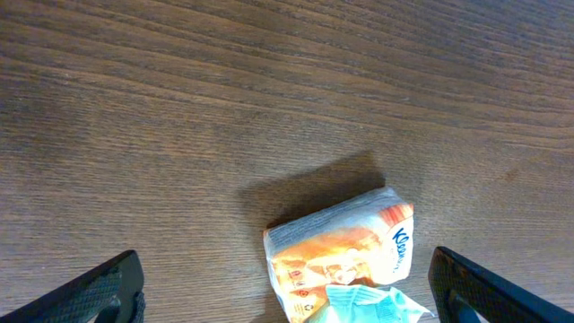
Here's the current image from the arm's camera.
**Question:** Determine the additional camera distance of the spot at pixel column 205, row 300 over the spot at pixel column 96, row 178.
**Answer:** 0.036m.

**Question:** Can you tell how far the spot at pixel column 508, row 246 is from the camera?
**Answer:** 0.220m.

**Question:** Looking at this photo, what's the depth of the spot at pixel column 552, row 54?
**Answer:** 0.170m.

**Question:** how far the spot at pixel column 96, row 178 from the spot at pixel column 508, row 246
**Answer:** 0.274m.

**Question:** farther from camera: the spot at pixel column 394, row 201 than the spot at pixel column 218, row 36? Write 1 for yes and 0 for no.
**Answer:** 1

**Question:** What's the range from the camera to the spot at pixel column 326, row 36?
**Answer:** 0.130m.

